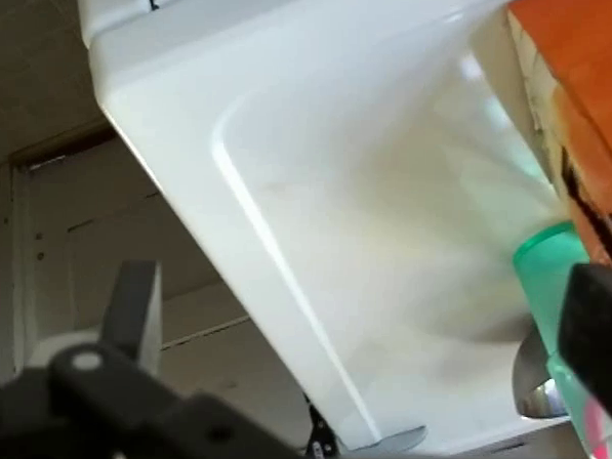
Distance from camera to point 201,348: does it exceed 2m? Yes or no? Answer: no
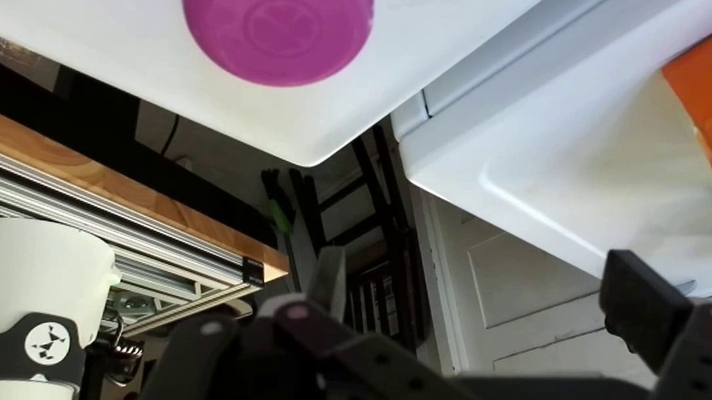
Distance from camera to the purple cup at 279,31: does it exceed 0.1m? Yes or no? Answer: yes
